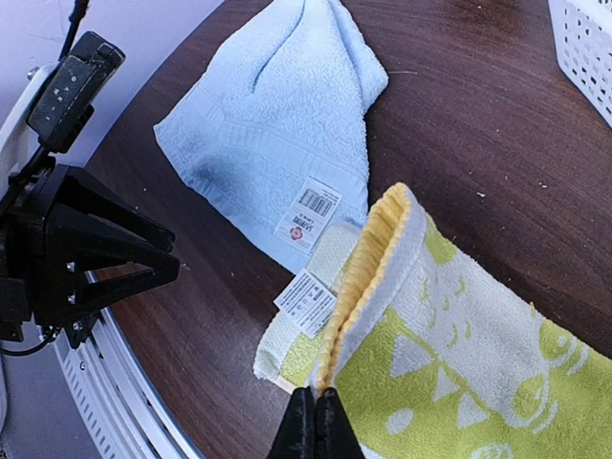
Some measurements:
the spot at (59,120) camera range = 4.0 inches.
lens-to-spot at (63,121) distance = 4.1 inches.
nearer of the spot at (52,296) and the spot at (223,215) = The spot at (52,296).
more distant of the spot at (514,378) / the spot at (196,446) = The spot at (196,446).
